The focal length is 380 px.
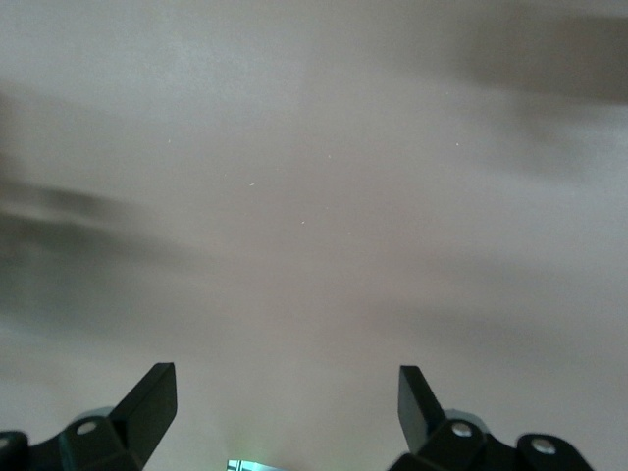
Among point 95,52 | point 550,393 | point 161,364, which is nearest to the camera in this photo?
point 161,364

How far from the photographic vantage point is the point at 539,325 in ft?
1.80

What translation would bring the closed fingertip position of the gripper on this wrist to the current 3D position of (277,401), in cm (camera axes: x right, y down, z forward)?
(-5.3, 20.9, 45.3)

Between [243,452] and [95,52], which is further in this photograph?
[243,452]

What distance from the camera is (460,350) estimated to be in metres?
0.57

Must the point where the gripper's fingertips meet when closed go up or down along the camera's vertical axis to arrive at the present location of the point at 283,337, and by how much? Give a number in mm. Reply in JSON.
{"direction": "down", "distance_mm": 95}

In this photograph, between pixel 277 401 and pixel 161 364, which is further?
pixel 277 401

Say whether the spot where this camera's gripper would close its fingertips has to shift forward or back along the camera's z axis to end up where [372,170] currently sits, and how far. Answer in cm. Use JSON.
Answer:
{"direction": "forward", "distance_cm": 35.3}

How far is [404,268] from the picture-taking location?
545mm

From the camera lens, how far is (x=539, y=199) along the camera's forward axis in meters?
0.51

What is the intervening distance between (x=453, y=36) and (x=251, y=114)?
0.28 meters

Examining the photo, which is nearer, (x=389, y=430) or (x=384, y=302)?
(x=384, y=302)

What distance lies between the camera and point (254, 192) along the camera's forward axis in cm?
53.9

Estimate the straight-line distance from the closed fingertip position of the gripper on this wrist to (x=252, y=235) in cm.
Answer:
40.3

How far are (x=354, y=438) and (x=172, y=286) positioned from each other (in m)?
0.38

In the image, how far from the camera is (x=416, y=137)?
0.50 metres

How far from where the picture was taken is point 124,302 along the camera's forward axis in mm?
599

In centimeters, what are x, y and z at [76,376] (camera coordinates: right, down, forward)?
(-40.9, 23.7, 64.0)

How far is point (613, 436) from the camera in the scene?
1.896ft

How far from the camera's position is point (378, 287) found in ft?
1.82

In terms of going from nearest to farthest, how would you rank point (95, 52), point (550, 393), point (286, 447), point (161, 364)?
point (161, 364)
point (95, 52)
point (550, 393)
point (286, 447)

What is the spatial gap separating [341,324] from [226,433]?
28.6cm

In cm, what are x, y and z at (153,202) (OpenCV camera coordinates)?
(-23.9, -5.0, 55.5)

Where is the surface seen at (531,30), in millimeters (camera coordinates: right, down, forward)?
(264, -253, 461)

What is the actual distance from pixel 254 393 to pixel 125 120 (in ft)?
1.51

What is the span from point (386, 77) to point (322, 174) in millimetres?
149

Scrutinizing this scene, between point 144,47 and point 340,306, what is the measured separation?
0.45 meters
